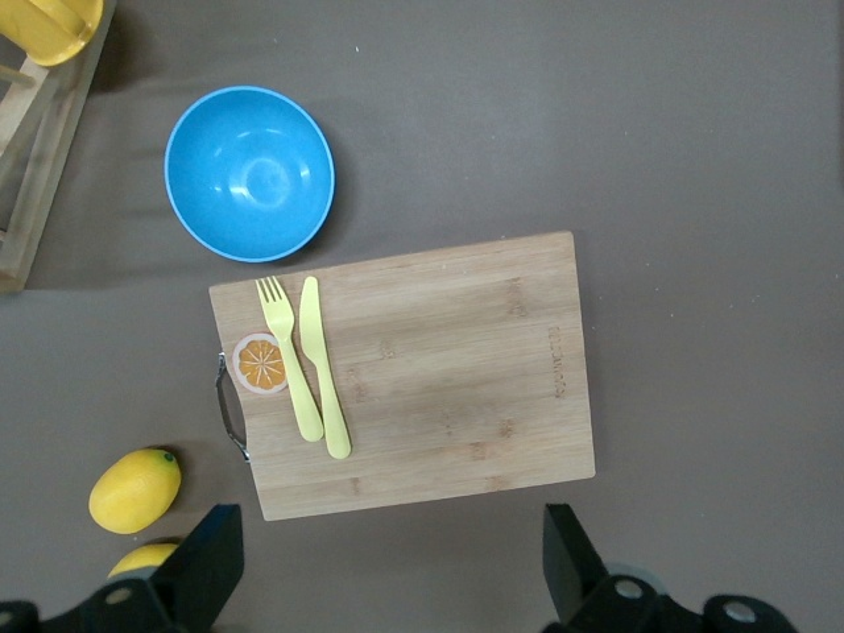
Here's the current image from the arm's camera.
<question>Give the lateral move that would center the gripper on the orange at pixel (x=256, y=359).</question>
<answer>left by 14.6 cm</answer>
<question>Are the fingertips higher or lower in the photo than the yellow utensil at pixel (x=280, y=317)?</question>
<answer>lower</answer>
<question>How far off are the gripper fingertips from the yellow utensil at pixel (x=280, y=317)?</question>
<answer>roughly 32.5 cm</answer>
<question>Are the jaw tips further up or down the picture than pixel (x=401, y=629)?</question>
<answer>up</answer>
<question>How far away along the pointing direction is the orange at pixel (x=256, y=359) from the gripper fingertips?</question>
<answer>roughly 30.5 cm</answer>
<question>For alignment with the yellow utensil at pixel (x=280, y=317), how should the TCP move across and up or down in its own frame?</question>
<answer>left by 12.1 cm, then up by 4.1 cm</answer>
